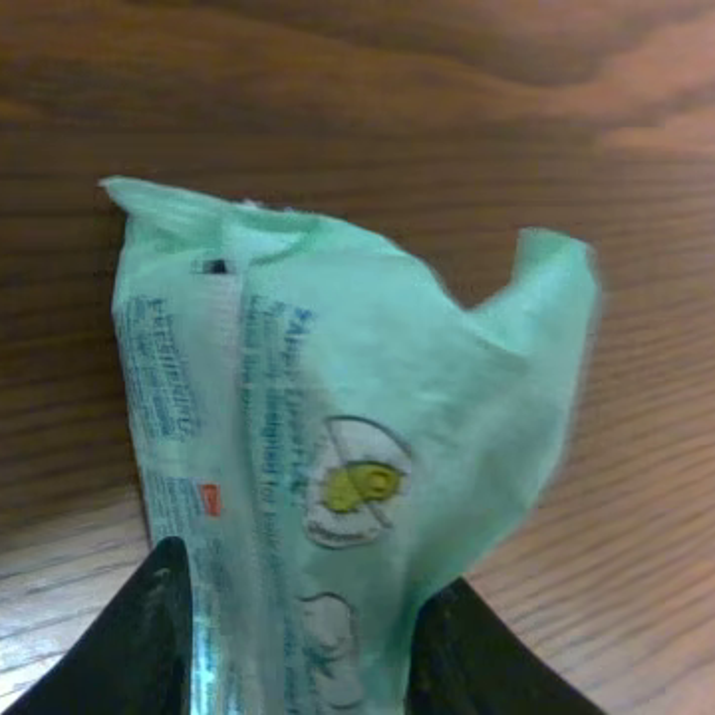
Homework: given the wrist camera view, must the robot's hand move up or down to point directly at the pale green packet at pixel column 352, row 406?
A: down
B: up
B: up
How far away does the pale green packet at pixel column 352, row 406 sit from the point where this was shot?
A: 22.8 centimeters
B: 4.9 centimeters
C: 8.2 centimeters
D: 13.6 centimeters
C: 8.2 centimeters
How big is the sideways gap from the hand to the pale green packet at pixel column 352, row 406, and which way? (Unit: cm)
1.0 centimeters to the right
